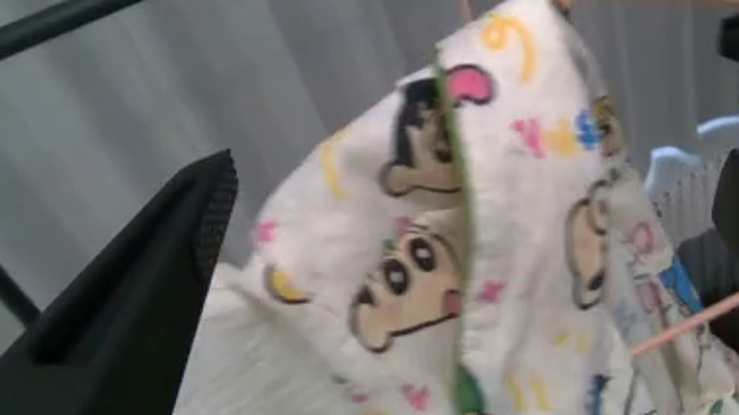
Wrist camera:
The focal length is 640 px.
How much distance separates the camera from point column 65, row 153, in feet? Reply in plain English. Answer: Point column 65, row 153 appears at a camera distance of 4.0 feet.
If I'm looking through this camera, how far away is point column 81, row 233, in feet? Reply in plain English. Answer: Measured from the camera, point column 81, row 233 is 4.2 feet away.
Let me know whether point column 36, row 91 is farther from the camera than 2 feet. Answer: yes
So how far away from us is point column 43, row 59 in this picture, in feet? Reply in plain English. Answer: The camera sees point column 43, row 59 at a depth of 3.6 feet.
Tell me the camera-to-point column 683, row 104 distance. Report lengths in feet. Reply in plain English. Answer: The camera is separated from point column 683, row 104 by 5.7 feet.
